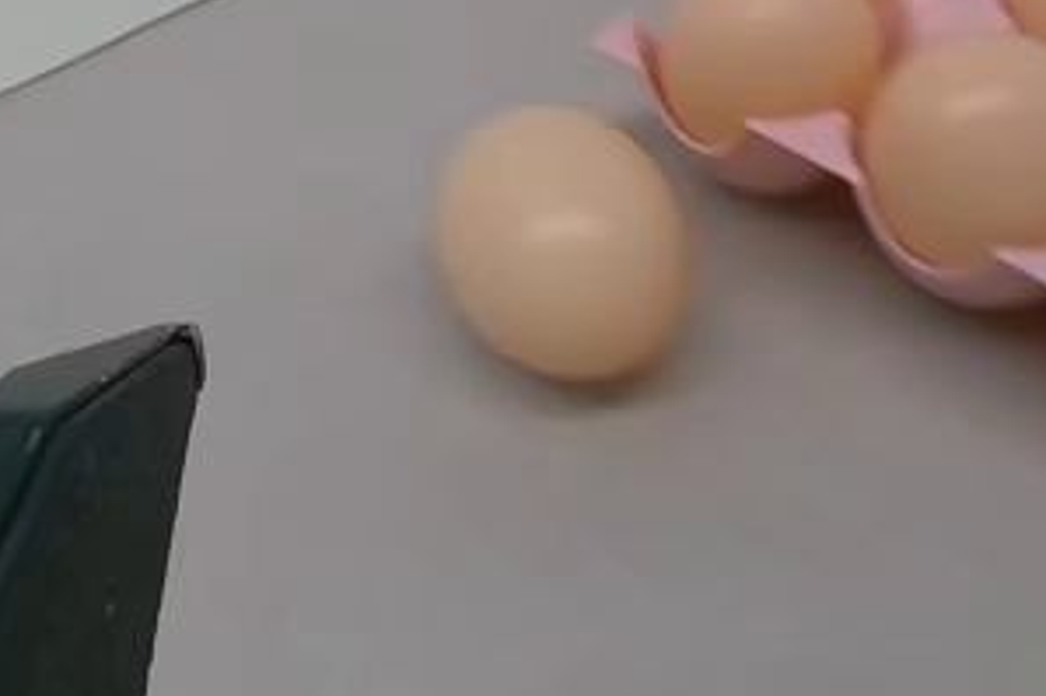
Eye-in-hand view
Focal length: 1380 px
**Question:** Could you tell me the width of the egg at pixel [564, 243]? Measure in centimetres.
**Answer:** Probably around 3.9 cm.

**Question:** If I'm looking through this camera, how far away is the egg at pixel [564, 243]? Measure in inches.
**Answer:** Its depth is about 7.9 in.

